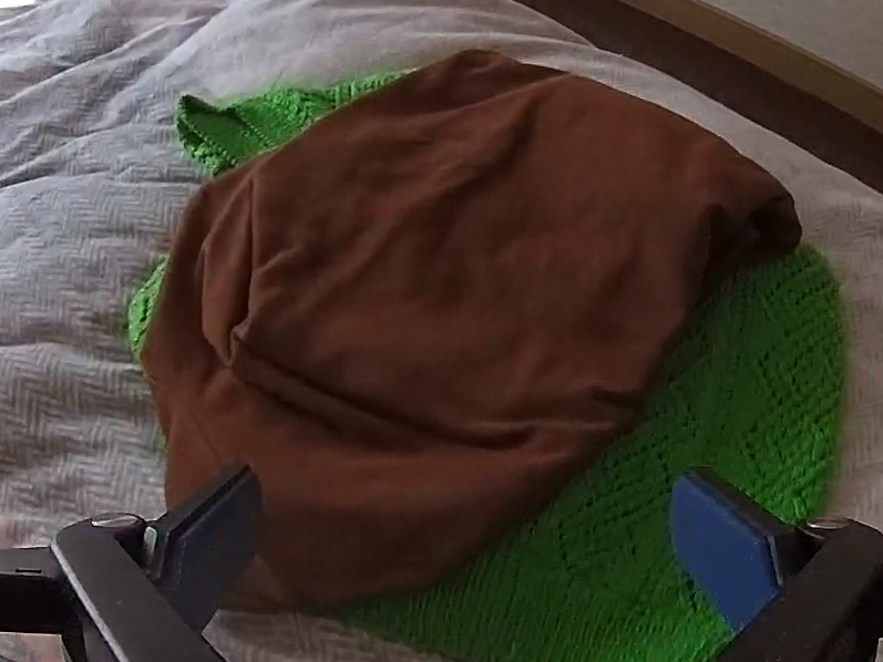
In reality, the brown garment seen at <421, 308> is three hundred thirty-eight millimetres wide.
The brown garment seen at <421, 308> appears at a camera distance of four hundred twenty-four millimetres.
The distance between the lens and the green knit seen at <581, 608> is three hundred thirty-four millimetres.
